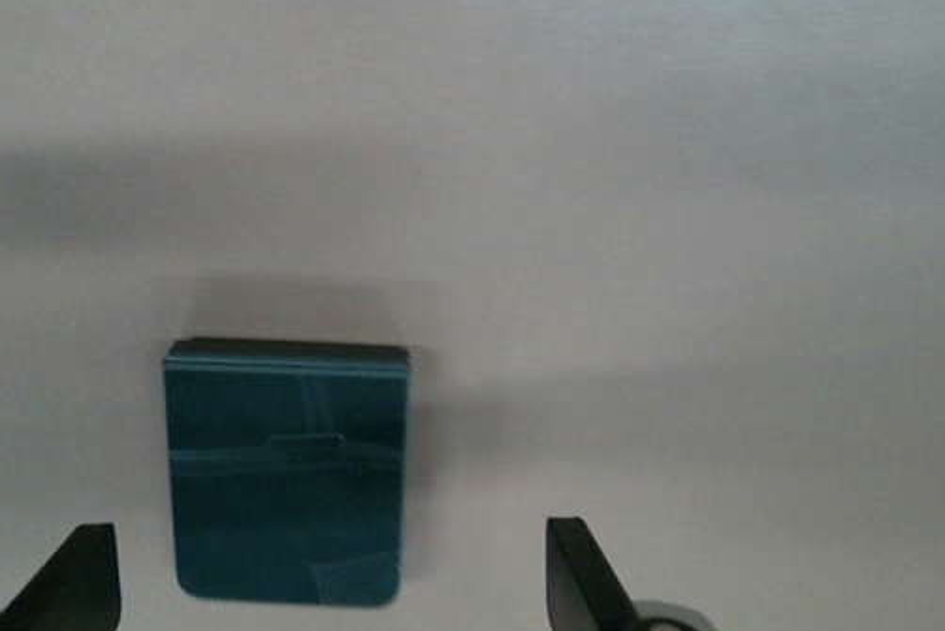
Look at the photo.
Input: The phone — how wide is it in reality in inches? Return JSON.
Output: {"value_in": 2.7}
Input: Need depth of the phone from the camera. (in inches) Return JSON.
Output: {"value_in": 8.4}
